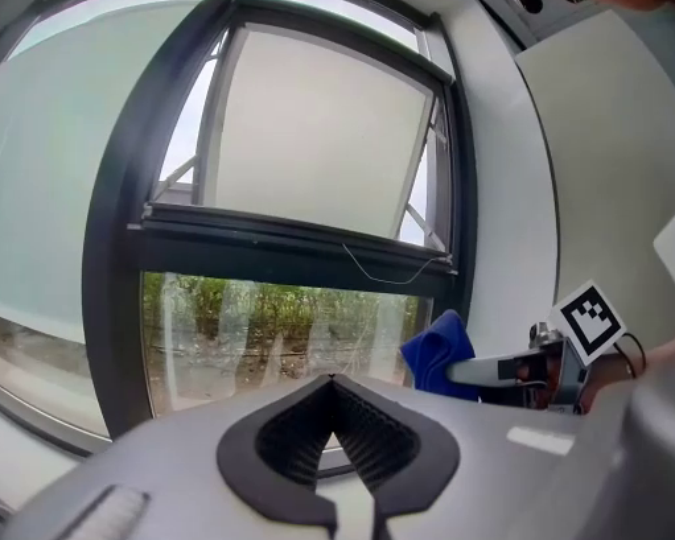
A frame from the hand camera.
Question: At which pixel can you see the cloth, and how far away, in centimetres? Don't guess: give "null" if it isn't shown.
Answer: x=439, y=349, 19.6cm

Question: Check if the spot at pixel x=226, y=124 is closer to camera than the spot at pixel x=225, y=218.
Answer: No.

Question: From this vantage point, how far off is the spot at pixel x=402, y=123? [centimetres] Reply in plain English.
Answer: The depth is 69.6cm.

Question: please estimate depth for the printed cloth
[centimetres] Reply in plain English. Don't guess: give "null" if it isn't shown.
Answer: null

